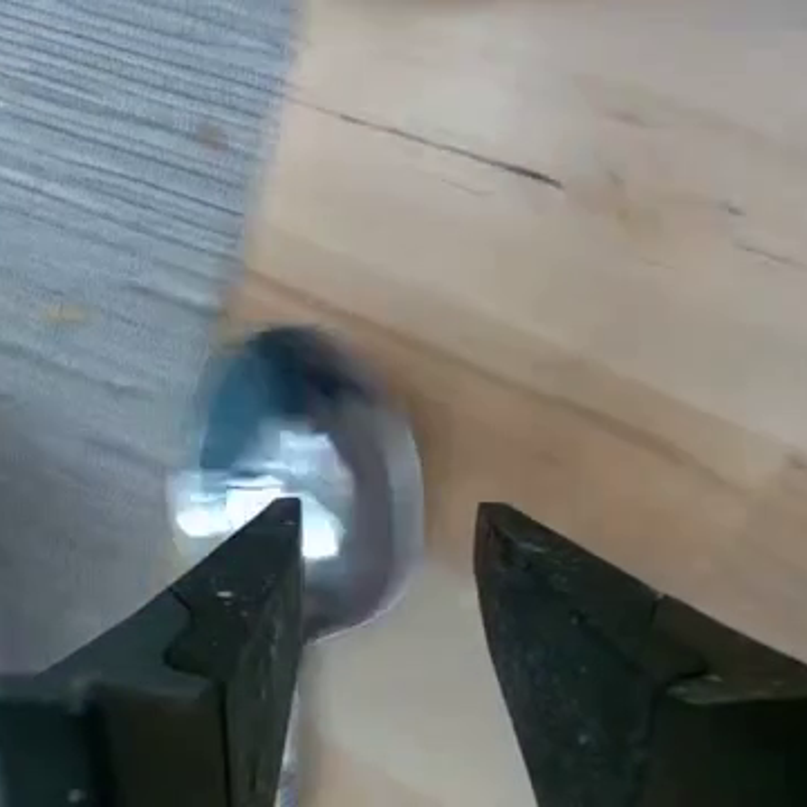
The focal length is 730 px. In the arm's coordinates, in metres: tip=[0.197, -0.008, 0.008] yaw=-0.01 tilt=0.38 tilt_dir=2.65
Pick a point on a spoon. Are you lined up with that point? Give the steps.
Spoon: pixel (303, 436)
Spot straight below the gripper: (410, 516)
Gap right in the image ≈ -0.017 m
Gap up in the image ≈ 0.013 m
Image right, in the arm's axes = (cos(yaw), sin(yaw)) = (cos(-0.01), sin(-0.01)) = (1.000, -0.010)
Image up, in the arm's axes = (-sin(yaw), cos(yaw)) = (0.010, 1.000)
Move = gap right · image right + gap up · image up = -0.017 · (1.000, -0.010) + 0.013 · (0.010, 1.000) = (-0.017, 0.013) m
New position = tip + move = (0.197, -0.008) + (-0.017, 0.013) = (0.180, 0.005) m
Length of the move = √((-0.017)² + 0.013²) = 0.021 m
Lined up (within 0.02 m)? 0.021 ≥ 0.02, so no
